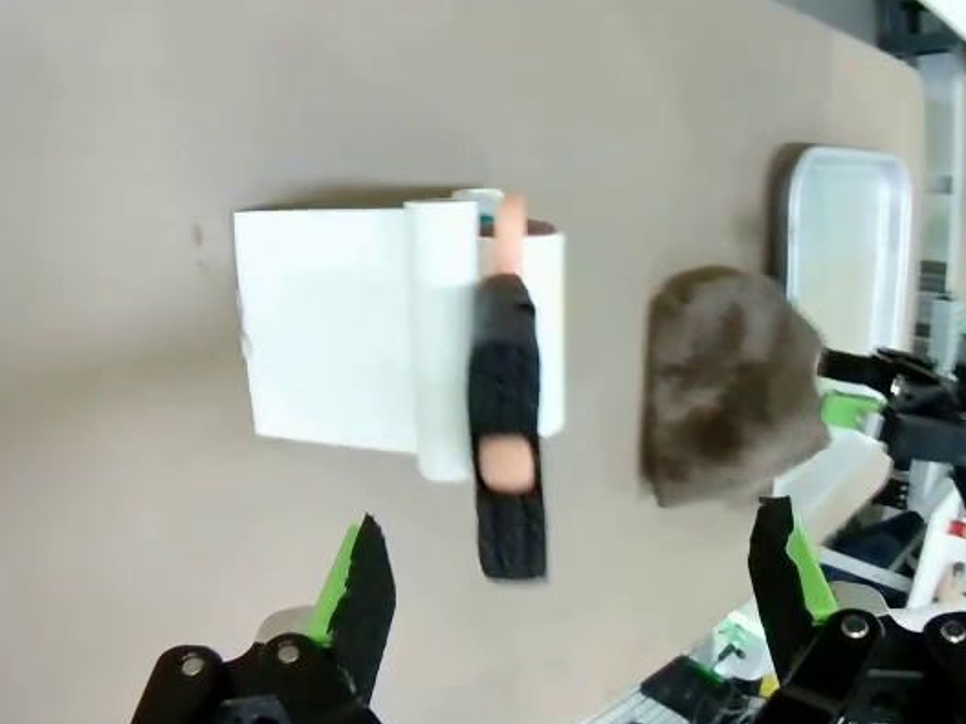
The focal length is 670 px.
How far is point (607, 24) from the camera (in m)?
0.385
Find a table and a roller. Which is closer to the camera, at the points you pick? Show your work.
Table: at (202, 48), depth ≈ 24.7 cm
Roller: at (503, 396), depth ≈ 18.3 cm
Compare the depths: 18.3 < 24.7
Closer: roller
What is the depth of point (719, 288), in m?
0.460
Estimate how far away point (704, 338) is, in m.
0.457
